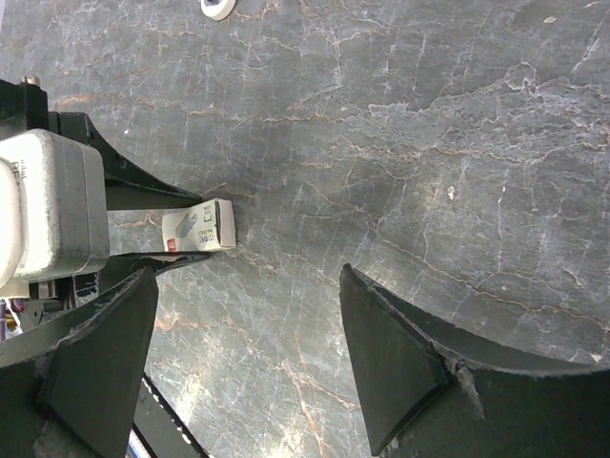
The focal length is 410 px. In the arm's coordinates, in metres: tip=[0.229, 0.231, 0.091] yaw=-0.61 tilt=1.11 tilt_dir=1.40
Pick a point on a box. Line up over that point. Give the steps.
Box: pixel (198, 229)
Where the gripper would land: (352, 269)
Offset right in the picture ≈ -0.100 m
Offset up in the picture ≈ 0.024 m
Picture right, in the arm's axes = (cos(yaw), sin(yaw)) = (cos(-0.61), sin(-0.61)) = (0.820, -0.573)
Picture up, in the arm's axes = (-sin(yaw), cos(yaw)) = (0.573, 0.820)
Move = offset right · picture right + offset up · picture up = -0.100 · (0.820, -0.573) + 0.024 · (0.573, 0.820) = (-0.068, 0.077) m
New position = tip + move = (0.229, 0.231) + (-0.068, 0.077) = (0.161, 0.308) m
Distance to move = √((-0.068)² + 0.077²) = 0.103 m
Lined up already (within 0.02 m)? 0.103 ≥ 0.02, so no
